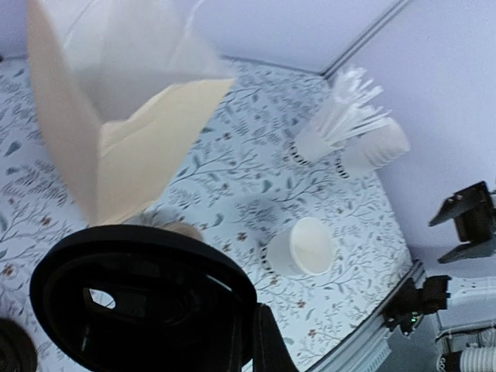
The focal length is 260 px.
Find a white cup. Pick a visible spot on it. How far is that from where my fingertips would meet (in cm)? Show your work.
Where the fingertips would meet: at (246, 315), depth ≈ 9.4 cm
White cup: at (304, 249), depth ≈ 37.8 cm
Forward = object depth - fingertip depth = 37.8 - 9.4 = 28.4 cm
Right of the fingertips ≈ 8.7 cm
Down from the fingertips ≈ 4.9 cm
Straight-line distance = √(forward² + right² + down²) = √(28.4² + 8.7² + 4.9²) = 30.1 cm
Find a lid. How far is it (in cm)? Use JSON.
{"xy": [174, 288], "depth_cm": 8.5}
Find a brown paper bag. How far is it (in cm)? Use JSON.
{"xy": [128, 92], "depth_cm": 30.3}
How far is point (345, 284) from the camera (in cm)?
51.3
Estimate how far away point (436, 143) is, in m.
0.638
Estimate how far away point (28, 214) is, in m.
0.280
